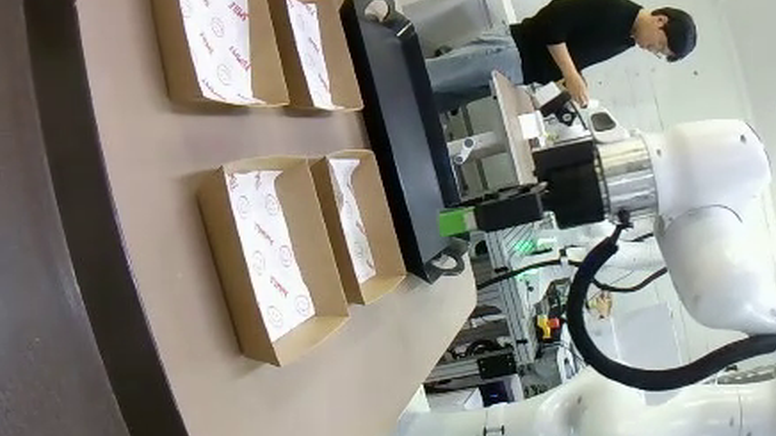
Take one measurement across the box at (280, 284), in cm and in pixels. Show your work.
Actual size: about 15.5 cm
Endpoints: (247, 160), (300, 354)
Apparent size = sqrt((300 - 247)^2 + (354 - 160)^2) = 201 px
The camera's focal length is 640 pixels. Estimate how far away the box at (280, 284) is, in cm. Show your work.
Distance = focal length * actual size / apparent size = 640 * 15.5 / 201 = 49.4 cm
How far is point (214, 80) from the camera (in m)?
0.45
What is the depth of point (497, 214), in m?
0.63
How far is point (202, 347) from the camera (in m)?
0.39
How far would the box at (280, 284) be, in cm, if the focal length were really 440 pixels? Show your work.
Distance = focal length * actual size / apparent size = 440 * 15.5 / 201 = 33.9 cm
